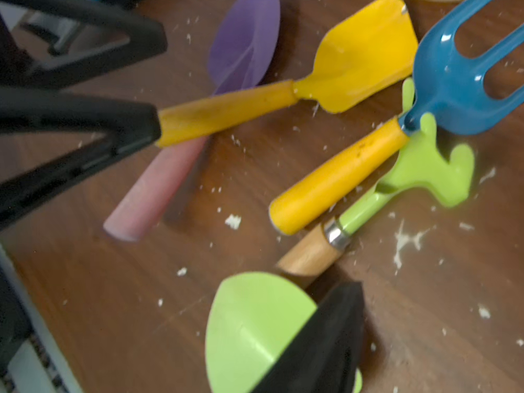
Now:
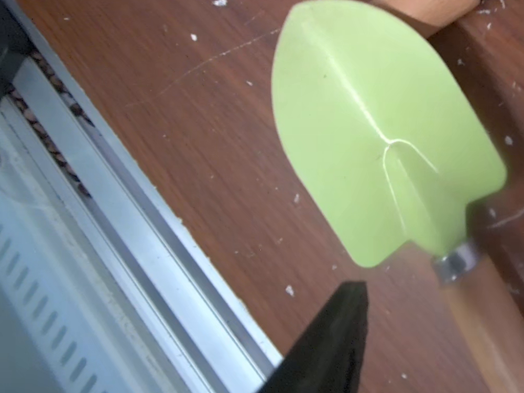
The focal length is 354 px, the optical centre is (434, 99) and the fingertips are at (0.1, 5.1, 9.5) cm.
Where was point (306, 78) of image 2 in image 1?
[228, 331]
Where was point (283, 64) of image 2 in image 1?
[213, 322]
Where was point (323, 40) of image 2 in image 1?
[238, 304]
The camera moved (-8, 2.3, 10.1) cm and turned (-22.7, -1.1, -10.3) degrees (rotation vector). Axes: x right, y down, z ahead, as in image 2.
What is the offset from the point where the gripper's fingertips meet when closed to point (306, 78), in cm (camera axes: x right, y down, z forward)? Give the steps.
In image 1: (228, 331)
Lens distortion: small
Without the rotation = (228, 331) rotated by (22.7, 1.1, 10.3) degrees = (242, 132)
Shift in x = 242 − 306 = -64 px
Pixels from centre = 242 − 434 = -192 px
Depth = (focal length × move right − pixels from centre × move ahead) ÷ shift = (354 × (-8) − (-192) × 10.1) ÷ (-64) = (-2832 − (-1939.2)) ÷ (-64) = -892.8 ÷ (-64) = 13.9 cm
Right of the camera = (x − centre x) × depth ÷ focal length = (306 − 434) × 13.9 ÷ 354 = -5.0 cm
Down from the camera = (y − centre y) × depth ÷ focal length = (78 − 99) × 13.9 ÷ 354 = -0.8 cm
From the fingertips = (right, down, depth) − fingertips = (-5.0, -0.8, 13.9) − (0.1, 5.1, 9.5) = (-5.1, -5.9, 4.4) cm
Would the fingertips close on that exact spot? no
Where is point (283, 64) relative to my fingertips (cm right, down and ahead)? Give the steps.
In image 1: (213, 322)
Lens distortion: small, but non-square pixels can throw off triangulation
Depth ≈ 13.7 cm
Right of the camera = (x − centre x) × depth ÷ focal length = (283 − 434) × 13.7 ÷ 354 = -5.8 cm
Down from the camera = (y − centre y) × depth ÷ focal length = (64 − 99) × 13.7 ÷ 354 = -1.4 cm
From the fingertips = (right, down, depth) − fingertips = (-5.8, -1.4, 13.7) − (0.1, 5.1, 9.5) = (-5.9, -6.5, 4.2) cm
Would the fingertips close on that exact spot? no
